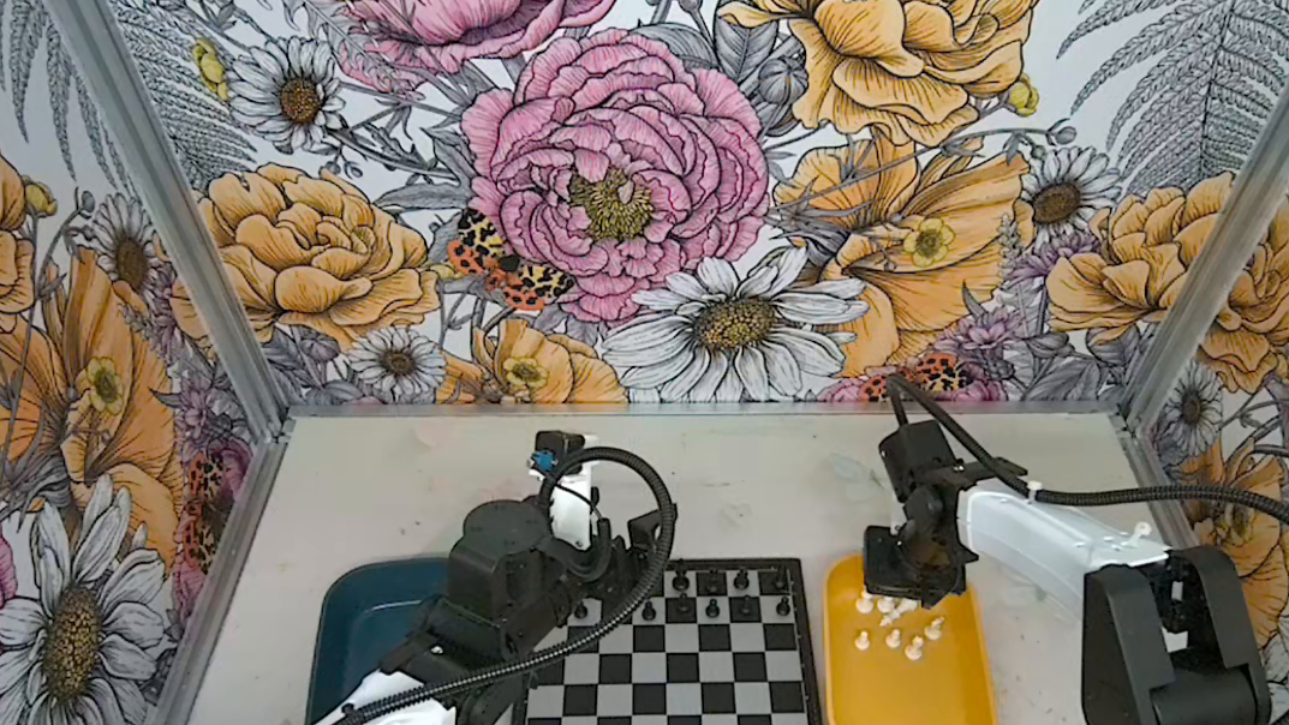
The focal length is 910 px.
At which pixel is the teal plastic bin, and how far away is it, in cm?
(363, 609), 96.1 cm
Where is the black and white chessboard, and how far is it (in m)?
(700, 715), 0.934 m
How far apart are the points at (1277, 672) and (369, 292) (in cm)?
114.5
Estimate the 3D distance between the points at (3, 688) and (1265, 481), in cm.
128.0
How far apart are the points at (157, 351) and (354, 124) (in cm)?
33.5
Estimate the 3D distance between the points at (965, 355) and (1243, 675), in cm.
71.7
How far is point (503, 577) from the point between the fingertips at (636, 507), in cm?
22.1
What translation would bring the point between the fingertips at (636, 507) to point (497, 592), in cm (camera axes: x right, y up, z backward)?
-8.6, -5.5, 20.2
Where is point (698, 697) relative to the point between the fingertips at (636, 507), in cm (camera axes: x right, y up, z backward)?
6.0, -20.0, -12.8
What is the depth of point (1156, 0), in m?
0.88
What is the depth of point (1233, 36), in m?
0.90
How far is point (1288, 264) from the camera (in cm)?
98.8
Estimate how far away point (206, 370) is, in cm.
111.9
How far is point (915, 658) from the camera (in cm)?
99.0
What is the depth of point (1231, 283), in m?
1.08
